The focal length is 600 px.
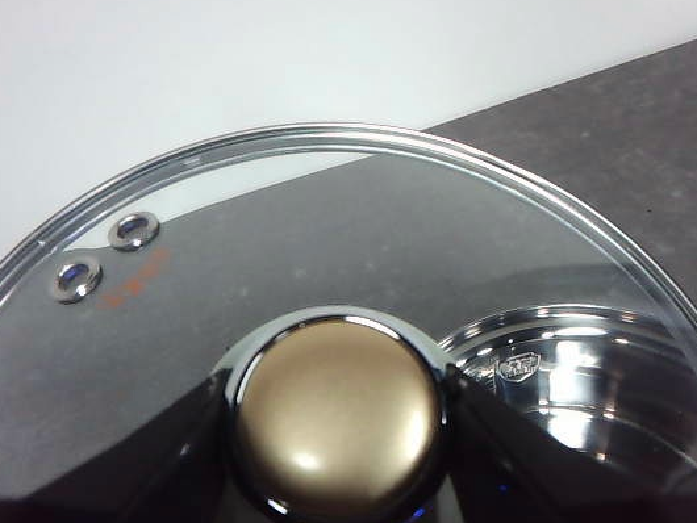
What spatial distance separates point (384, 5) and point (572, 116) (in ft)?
0.99

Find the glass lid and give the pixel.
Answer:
(303, 199)

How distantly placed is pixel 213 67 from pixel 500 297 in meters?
0.58

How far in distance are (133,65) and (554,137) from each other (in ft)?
1.73

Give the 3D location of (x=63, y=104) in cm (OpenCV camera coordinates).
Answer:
(-32.1, -17.8, 67.3)

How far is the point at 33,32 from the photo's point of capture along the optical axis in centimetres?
62.3

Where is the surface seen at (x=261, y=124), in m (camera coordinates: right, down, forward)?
(-0.111, -0.174, 0.756)

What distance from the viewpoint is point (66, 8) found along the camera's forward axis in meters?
0.62

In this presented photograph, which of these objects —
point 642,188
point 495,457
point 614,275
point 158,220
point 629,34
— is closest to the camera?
point 495,457

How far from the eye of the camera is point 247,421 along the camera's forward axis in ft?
0.36

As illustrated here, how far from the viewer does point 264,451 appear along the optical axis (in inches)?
4.20

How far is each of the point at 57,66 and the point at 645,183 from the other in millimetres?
663

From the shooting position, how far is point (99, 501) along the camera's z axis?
0.08m

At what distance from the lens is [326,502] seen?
0.333 feet

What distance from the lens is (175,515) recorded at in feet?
0.32

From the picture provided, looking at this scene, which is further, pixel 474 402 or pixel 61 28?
pixel 61 28

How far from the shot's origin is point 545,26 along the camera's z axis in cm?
79.7

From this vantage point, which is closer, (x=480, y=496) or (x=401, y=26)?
(x=480, y=496)
